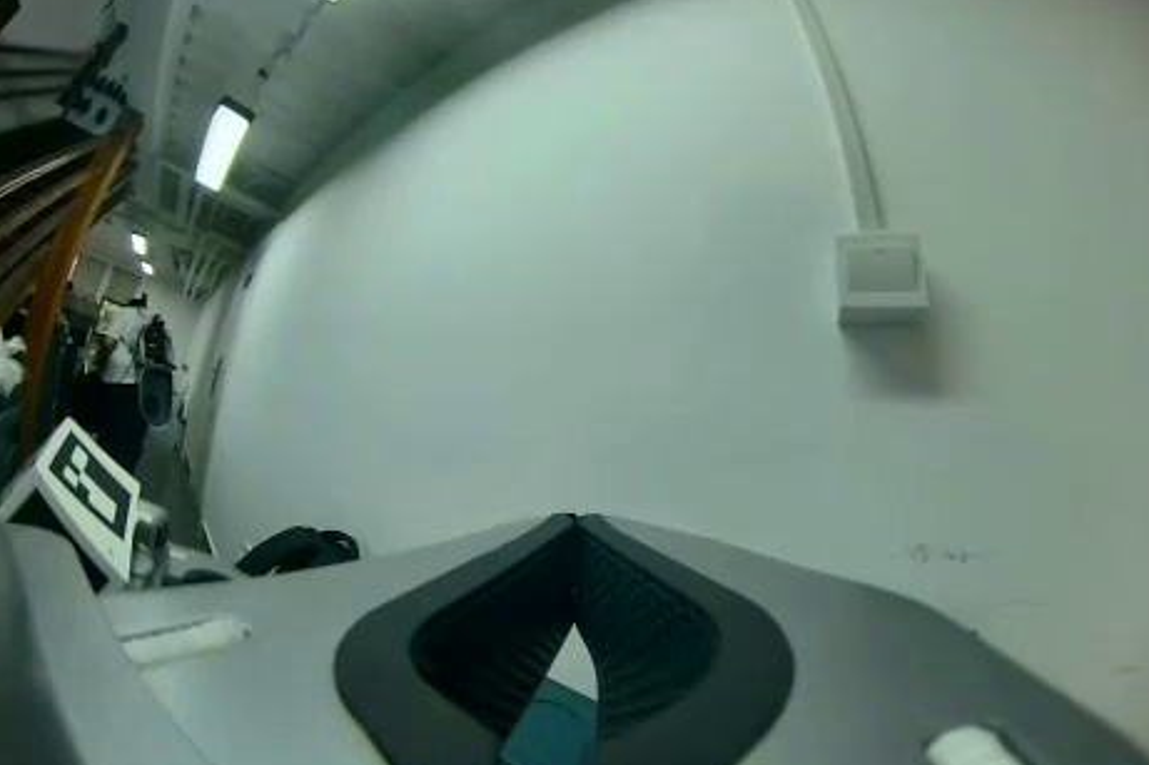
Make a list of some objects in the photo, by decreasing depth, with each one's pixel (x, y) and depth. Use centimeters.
- black bag: [295, 549]; 53.6 cm
- white wall switch: [881, 277]; 29.8 cm

